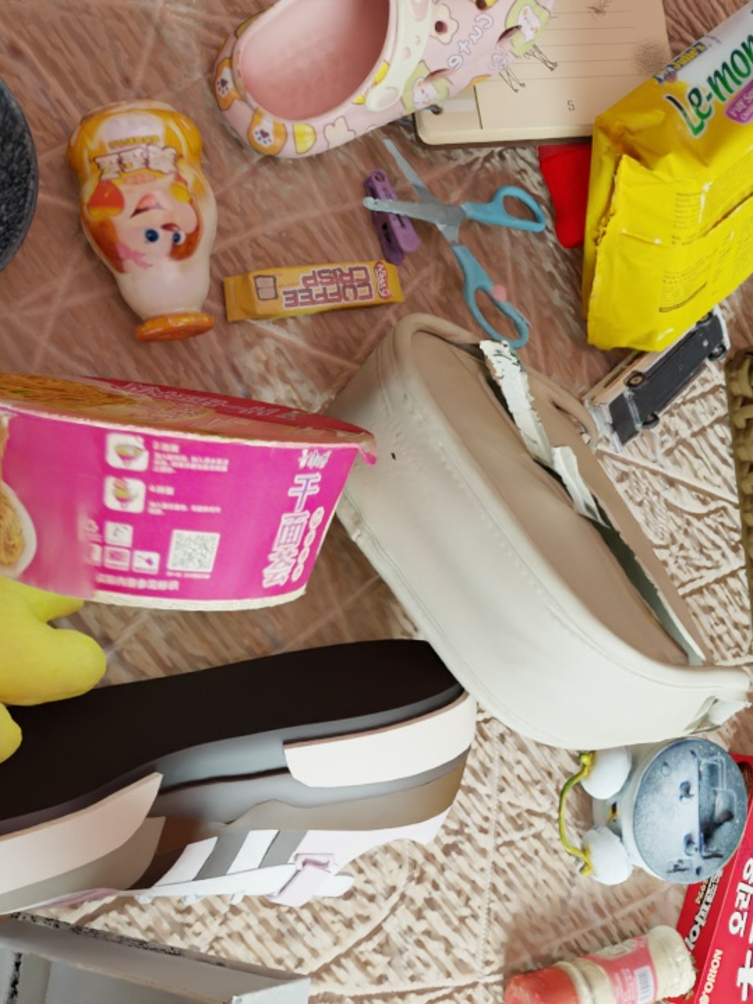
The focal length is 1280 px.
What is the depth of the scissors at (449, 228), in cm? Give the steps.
Edges: (385, 139), (524, 346)
Actual span parallel to the image plane: about 14.0 cm
Apparent span = sqrt((524 - 385)^2 + (346 - 139)^2) = 249 px
Distance from the camera = focal length * actual span / apparent span = 1280 * 14.0 / 249 = 72.0 cm
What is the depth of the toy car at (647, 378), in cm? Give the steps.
Edges: (598, 429), (725, 318)
Actual span parallel to the image plane: about 10.2 cm
Apparent span = sqrt((725 - 598)^2 + (429 - 318)^2) = 169 px
Distance from the camera = focal length * actual span / apparent span = 1280 * 10.2 / 169 = 77.3 cm
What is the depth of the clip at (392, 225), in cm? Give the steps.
Edges: (373, 170), (402, 263)
Actual span parallel to the image plane: about 5.3 cm
Apparent span = sqrt((402 - 373)^2 + (263 - 170)^2) = 97 px
Distance from the camera = focal length * actual span / apparent span = 1280 * 5.3 / 97 = 69.9 cm
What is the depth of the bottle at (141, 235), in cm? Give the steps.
Edges: (128, 101), (175, 339)
Actual span parallel to the image plane: about 11.6 cm
Apparent span = sqrt((175 - 128)^2 + (339 - 101)^2) = 243 px
Distance from the camera = focal length * actual span / apparent span = 1280 * 11.6 / 243 = 61.1 cm
